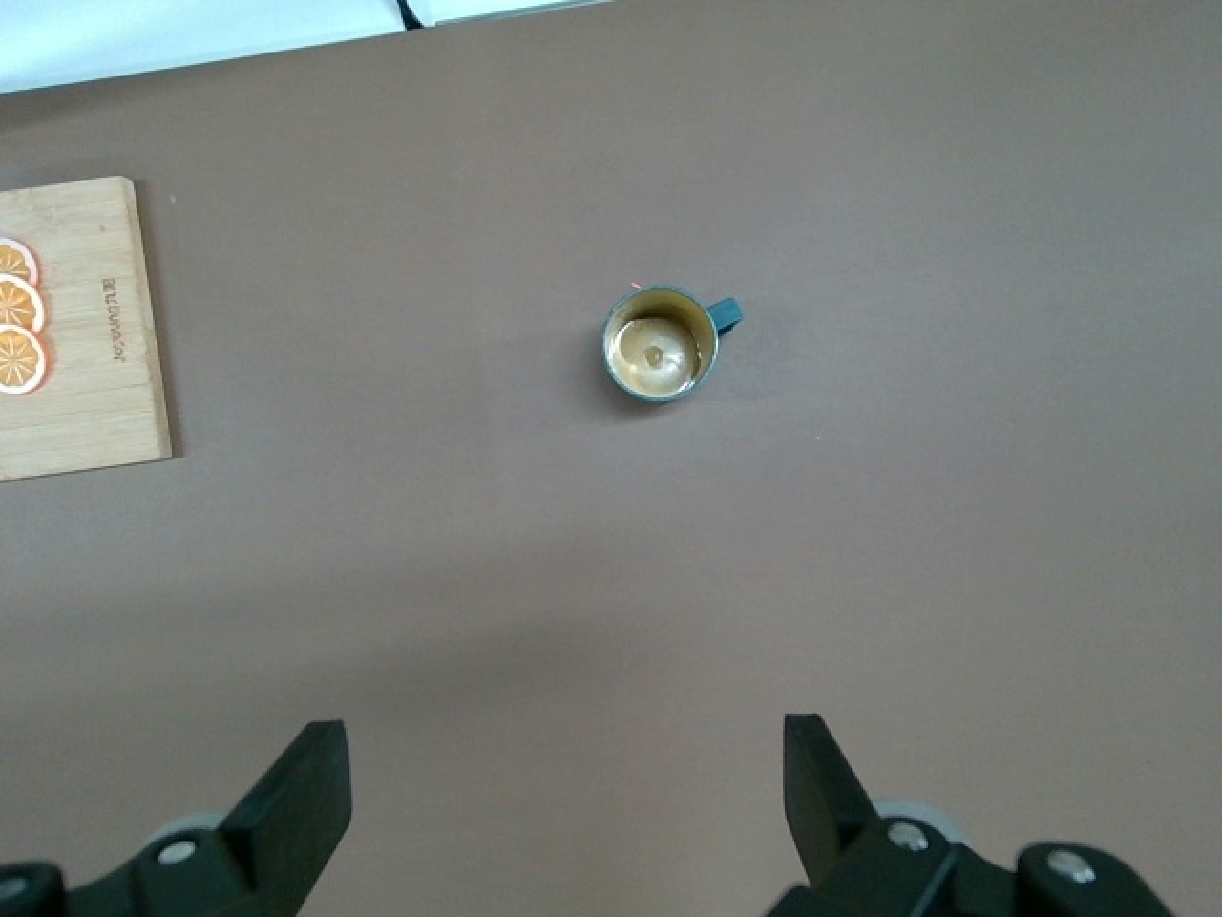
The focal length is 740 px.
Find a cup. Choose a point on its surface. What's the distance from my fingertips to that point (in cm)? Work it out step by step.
Where the fingertips would meet: pixel (567, 730), depth ≈ 16.4 cm
Cup: pixel (659, 335), depth ≈ 59.6 cm
Forward = object depth - fingertip depth = 59.6 - 16.4 = 43.2 cm
Right of the fingertips ≈ 4.6 cm
Down from the fingertips ≈ -16.1 cm
Distance = √(forward² + right² + down²) = √(43.2² + 4.6² + (-16.1)²) = 46.3 cm
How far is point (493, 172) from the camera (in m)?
0.62
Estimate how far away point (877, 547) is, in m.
0.62
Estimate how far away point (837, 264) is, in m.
0.61
